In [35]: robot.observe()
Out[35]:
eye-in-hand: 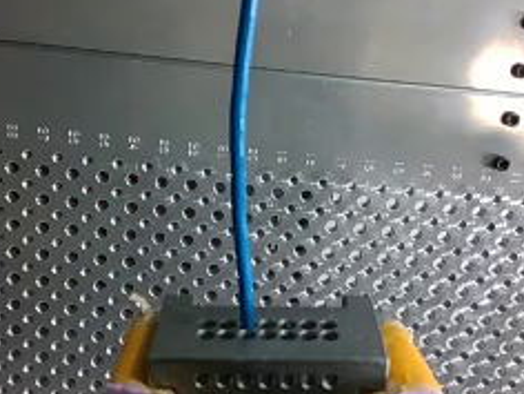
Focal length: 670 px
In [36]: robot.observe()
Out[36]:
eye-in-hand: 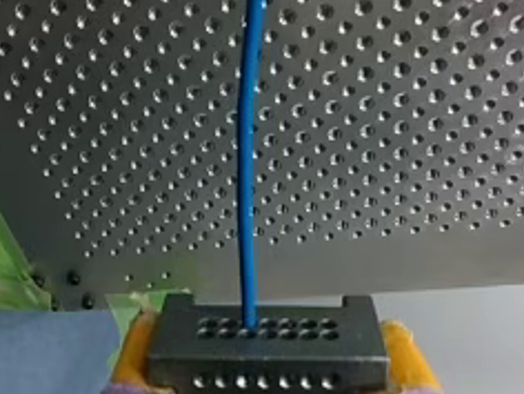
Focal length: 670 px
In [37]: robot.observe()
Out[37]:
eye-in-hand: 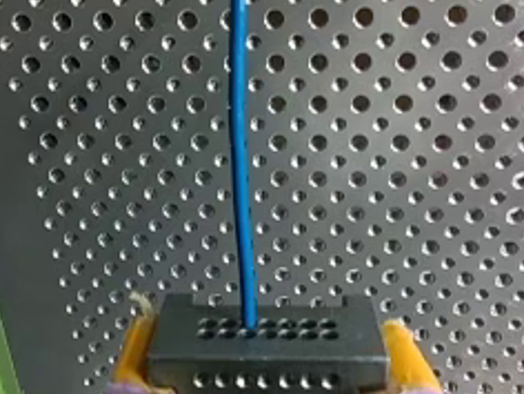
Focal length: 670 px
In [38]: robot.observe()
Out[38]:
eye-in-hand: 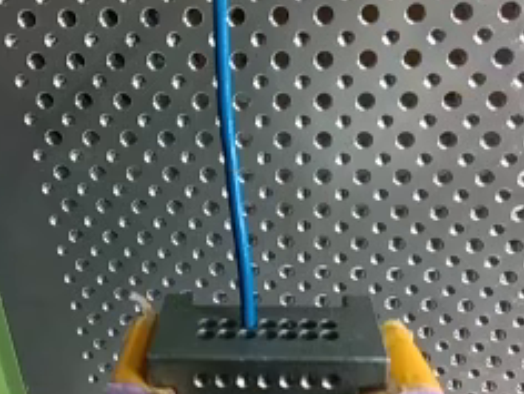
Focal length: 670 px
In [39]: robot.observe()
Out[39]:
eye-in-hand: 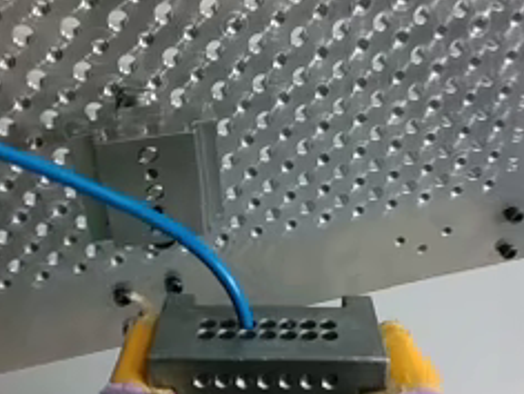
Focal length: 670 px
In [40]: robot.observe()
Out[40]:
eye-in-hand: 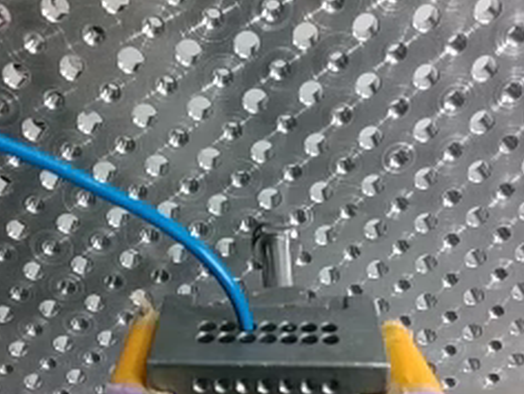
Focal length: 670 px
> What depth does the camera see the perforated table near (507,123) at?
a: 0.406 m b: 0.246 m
b
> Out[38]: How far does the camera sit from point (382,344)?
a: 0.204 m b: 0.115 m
b
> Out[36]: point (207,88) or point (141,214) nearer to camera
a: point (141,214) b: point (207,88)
b
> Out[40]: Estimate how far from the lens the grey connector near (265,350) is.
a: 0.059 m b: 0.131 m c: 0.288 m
b
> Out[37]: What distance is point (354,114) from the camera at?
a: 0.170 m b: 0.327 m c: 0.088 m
b
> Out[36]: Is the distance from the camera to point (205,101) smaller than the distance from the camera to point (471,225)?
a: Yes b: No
a
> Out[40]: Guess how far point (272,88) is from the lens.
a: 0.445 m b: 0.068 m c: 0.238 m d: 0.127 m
c
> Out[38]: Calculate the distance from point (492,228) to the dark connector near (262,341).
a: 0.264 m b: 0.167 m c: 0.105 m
a
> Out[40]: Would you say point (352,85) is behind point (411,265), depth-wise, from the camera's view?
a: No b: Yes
a
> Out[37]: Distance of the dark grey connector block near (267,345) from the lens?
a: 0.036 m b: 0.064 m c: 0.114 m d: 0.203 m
c
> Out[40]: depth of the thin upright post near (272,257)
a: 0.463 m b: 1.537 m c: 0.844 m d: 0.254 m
d
